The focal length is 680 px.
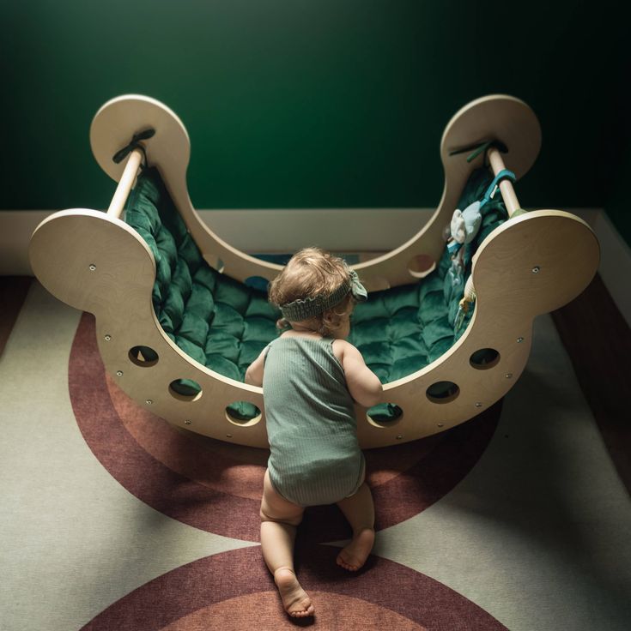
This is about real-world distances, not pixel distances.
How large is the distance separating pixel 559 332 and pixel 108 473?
1353mm

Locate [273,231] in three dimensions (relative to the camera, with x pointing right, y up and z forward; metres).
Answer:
(-0.15, 0.30, 2.38)

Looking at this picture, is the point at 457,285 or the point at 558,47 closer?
the point at 457,285

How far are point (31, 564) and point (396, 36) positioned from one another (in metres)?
1.70

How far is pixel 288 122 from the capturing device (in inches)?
85.0

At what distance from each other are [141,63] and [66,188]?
0.50 metres

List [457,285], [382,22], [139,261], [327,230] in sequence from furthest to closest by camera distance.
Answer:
[327,230], [382,22], [457,285], [139,261]

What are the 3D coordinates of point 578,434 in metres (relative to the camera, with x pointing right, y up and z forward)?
(0.67, -0.30, 1.74)

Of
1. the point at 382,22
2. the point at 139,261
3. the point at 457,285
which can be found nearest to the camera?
the point at 139,261

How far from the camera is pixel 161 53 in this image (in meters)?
2.02

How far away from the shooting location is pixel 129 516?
1.55 meters

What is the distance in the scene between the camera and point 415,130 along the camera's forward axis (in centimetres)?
218

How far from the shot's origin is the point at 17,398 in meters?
1.83

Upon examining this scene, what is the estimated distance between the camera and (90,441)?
1713mm

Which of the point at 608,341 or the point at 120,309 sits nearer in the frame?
the point at 120,309

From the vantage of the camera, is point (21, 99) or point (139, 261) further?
point (21, 99)

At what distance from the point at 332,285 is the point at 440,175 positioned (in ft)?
3.43

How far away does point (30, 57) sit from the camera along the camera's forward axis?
6.63 ft

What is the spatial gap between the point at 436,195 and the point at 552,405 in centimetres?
86

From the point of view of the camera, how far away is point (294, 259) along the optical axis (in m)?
1.45

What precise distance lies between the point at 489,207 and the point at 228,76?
958 millimetres

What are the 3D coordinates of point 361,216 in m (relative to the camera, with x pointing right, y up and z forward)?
(0.16, 0.34, 2.36)

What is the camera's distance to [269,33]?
1999 mm
